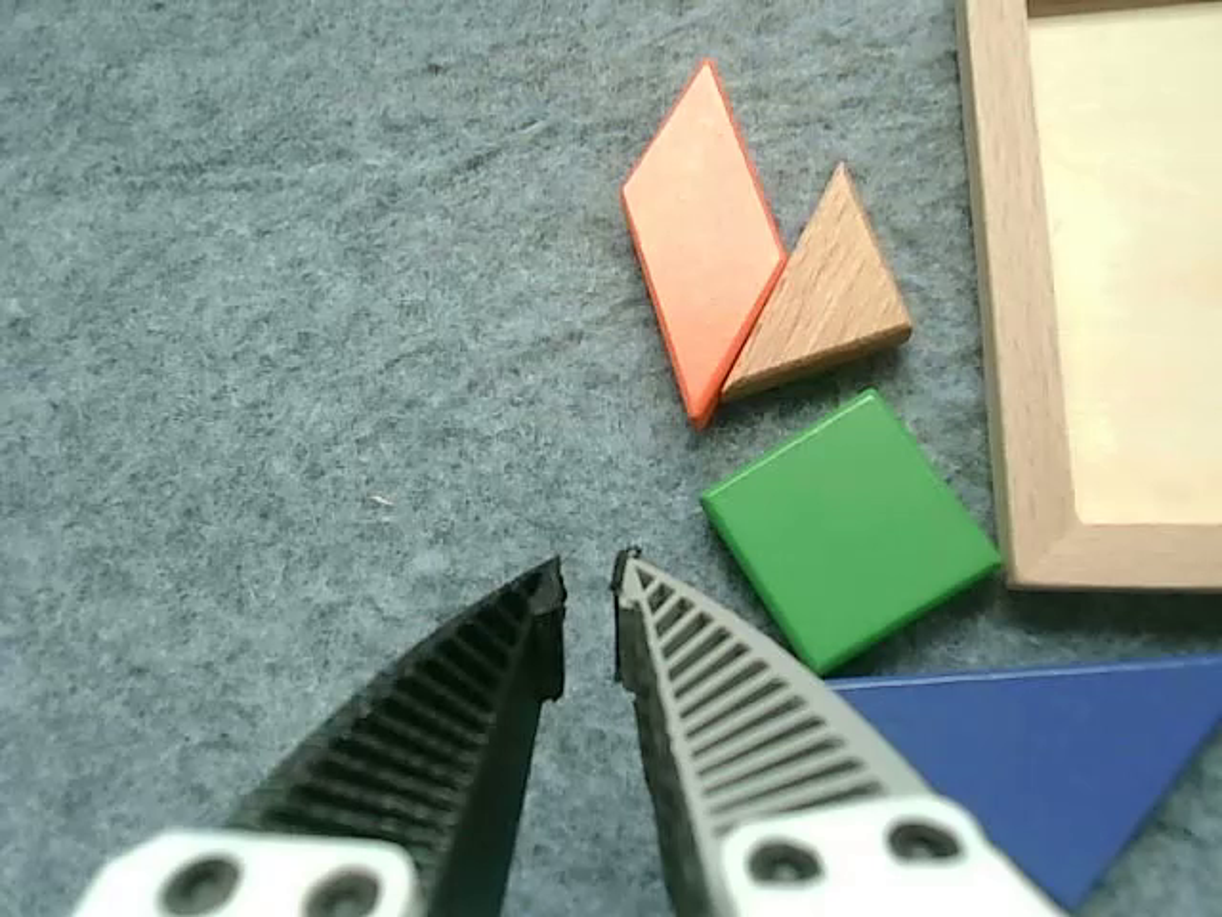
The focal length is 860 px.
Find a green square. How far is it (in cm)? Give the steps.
Position in the image: (850, 526)
Edge pixels: (755, 591), (940, 473)
Size in the image = √((940 − 755)² + (591 − 473)²) = 219 px
Physical size ≈ 3.5 cm
Distance = focal length × physical size / size in the image = 860 × 3.5 / 219 = 13.7 cm
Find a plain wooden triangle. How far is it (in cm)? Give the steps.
Position in the image: (825, 295)
Edge pixels: (777, 281), (898, 343)
Size in the image = √((898 − 777)² + (343 − 281)²) = 136 px
Physical size ≈ 2.3 cm
Distance = focal length × physical size / size in the image = 860 × 2.3 / 136 = 14.5 cm
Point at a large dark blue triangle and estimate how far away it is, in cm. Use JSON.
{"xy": [1032, 747], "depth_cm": 12.7}
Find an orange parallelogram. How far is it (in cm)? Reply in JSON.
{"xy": [705, 237], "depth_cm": 15.7}
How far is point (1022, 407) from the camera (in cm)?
14.2
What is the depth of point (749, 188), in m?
0.158
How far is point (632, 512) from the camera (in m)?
0.157
